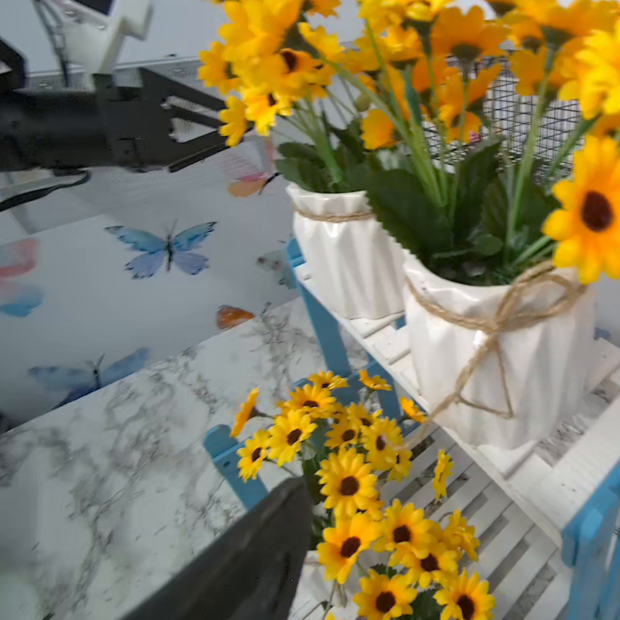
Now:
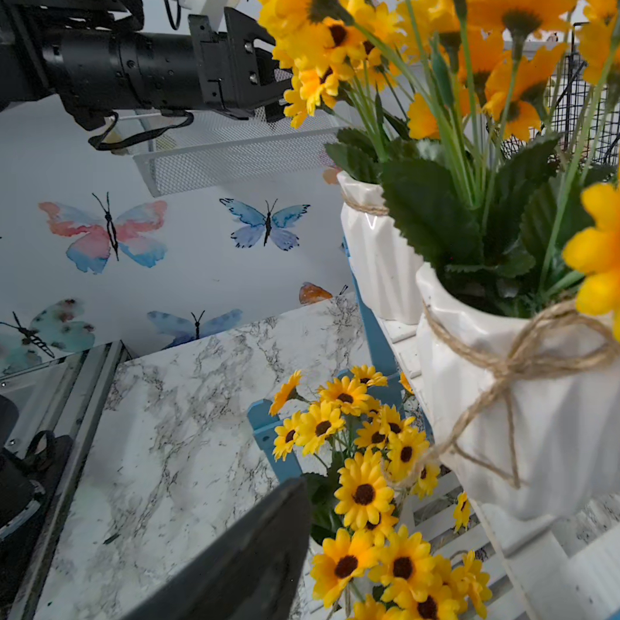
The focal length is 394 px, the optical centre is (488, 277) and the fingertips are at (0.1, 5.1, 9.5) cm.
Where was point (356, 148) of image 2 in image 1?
[306, 161]
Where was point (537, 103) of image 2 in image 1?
[480, 112]
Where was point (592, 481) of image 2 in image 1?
[561, 407]
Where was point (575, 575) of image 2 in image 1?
[559, 476]
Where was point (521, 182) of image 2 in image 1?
[475, 179]
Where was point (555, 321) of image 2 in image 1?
[530, 282]
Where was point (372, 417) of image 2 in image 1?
[338, 418]
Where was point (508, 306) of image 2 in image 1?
[480, 281]
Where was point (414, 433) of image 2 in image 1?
[385, 422]
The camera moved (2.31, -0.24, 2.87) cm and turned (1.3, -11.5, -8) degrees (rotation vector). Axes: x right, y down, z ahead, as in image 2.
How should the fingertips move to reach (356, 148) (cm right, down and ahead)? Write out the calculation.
Same point in image 1: (306, 161)
Lens distortion: small
With the camera's turn undone = (306, 161) rotated by (-1.3, 11.5, 8) degrees = (411, 160)
Shift in x = 411 - 356 = 55 px
Pixels from centre = 411 - 488 = -77 px
Depth = (focal length × move right - pixels from centre × move ahead) / shift = (394 × 2.31 - (-77) × 2.87) / 55 = (910.14 - (-220.99)) / 55 = 1131.13 / 55 = 20.6 cm
Right of the camera ≈ -6.9 cm
Down from the camera ≈ -6.3 cm
Offset = (right, down, depth) - fingertips = (-6.9, -6.3, 20.6) - (0.1, 5.1, 9.5) = (-7.0, -11.4, 11.1) cm
Between the fingers? no
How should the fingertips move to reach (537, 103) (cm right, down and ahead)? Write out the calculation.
Same point in image 1: (480, 112)
Lens distortion: small
With the camera's turn undone = (480, 112) rotated by (-1.3, 11.5, 8) degrees = (582, 125)
Shift in x = 582 - 537 = 45 px
Pixels from centre = 582 - 488 = 94 px
Depth = (focal length × move right - pixels from centre × move ahead) / shift = (394 × 2.31 - 94 × 2.87) / 45 = (910.14 - 269.78) / 45 = 640.36 / 45 = 14.2 cm
Right of the camera ≈ 1.8 cm
Down from the camera ≈ -5.9 cm
Offset = (right, down, depth) - fingertips = (1.8, -5.9, 14.2) - (0.1, 5.1, 9.5) = (1.7, -11.0, 4.7) cm
Between the fingers? no
